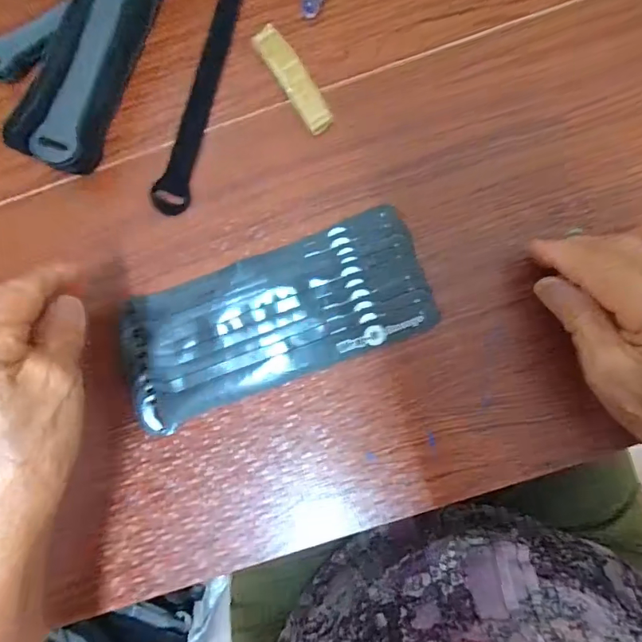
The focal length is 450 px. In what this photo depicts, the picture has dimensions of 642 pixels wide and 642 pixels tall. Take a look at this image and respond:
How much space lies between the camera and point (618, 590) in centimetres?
30.2

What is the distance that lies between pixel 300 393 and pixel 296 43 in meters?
0.248

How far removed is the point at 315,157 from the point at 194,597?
1.960 feet

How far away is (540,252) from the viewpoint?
24.8 cm

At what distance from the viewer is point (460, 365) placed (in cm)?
28.0

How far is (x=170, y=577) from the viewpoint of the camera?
0.275 m

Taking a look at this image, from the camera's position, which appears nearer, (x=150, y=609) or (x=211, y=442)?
(x=211, y=442)

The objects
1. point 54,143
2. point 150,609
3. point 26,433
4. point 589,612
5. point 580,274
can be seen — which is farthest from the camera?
point 150,609

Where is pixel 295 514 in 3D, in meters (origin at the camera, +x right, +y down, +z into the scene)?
(-0.016, 0.123, 0.284)

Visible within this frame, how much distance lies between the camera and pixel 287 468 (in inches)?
11.32

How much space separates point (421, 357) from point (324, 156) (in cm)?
15.2

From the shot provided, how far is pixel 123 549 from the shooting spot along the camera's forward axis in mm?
282

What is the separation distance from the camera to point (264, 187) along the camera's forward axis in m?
0.314

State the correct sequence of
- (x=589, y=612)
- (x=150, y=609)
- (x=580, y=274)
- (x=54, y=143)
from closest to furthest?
(x=580, y=274)
(x=589, y=612)
(x=54, y=143)
(x=150, y=609)

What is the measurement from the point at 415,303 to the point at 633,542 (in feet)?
0.962

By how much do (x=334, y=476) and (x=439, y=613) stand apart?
100 mm

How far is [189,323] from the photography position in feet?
0.968

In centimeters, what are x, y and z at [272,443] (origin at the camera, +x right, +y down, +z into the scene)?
(-3.1, 7.9, 28.9)

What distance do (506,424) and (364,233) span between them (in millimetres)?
150

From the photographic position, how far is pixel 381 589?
0.289m

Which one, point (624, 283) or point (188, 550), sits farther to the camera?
point (188, 550)

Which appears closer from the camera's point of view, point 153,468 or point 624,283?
point 624,283

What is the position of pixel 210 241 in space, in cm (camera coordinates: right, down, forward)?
(-7.7, -5.5, 30.9)
